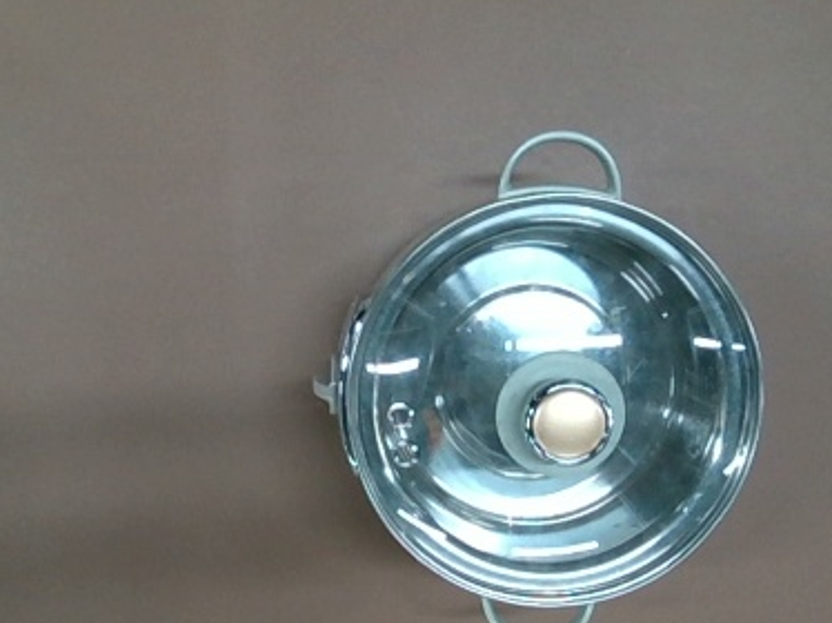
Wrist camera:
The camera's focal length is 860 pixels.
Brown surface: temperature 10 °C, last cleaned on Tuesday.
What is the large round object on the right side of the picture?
It is a cooking pot with a clear lid on it.

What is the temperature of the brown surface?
The brown surface is at 10 °C.

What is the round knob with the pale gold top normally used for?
Lifting the lid

I'm wondering whether the pot located at (555, 421) is less wide than 60 cm. Answer in JSON.
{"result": true}

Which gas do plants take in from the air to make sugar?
Carbon dioxide

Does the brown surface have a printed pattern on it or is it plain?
The brown surface looks plain, with no printed pattern.

